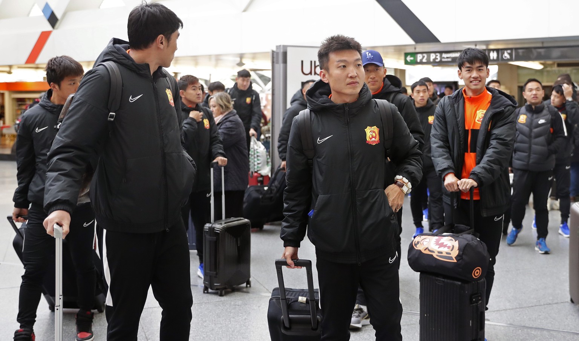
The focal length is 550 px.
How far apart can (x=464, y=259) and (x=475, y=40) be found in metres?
9.25

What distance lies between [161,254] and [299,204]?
68 centimetres

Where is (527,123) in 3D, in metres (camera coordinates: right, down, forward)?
(2.81, -0.56, 6.50)

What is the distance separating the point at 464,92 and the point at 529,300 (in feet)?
6.31

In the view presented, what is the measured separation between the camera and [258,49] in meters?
13.6

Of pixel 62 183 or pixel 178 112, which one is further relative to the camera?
pixel 178 112

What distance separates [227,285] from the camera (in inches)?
183

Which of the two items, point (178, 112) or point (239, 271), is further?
point (239, 271)

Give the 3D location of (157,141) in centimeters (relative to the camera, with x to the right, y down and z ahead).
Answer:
(-58, -13, 239)

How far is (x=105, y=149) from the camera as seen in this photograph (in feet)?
7.79

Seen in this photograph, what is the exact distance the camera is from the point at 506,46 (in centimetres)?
1130

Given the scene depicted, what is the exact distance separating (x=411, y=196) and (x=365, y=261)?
171 inches

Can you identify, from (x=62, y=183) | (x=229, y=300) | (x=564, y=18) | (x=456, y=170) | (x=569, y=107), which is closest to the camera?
(x=62, y=183)

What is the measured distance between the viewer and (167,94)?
253 cm

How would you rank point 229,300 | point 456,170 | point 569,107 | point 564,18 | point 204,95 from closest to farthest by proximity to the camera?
point 456,170
point 229,300
point 569,107
point 564,18
point 204,95

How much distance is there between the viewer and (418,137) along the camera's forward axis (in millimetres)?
3674

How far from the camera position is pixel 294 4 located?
43.6 ft

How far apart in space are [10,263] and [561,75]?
8138 millimetres

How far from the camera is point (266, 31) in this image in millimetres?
13500

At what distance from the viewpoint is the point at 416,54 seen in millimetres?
12016

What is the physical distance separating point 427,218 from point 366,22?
19.8 ft

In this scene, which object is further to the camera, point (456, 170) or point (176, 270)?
point (456, 170)

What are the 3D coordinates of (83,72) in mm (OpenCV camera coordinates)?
(-1268, -608, 3385)
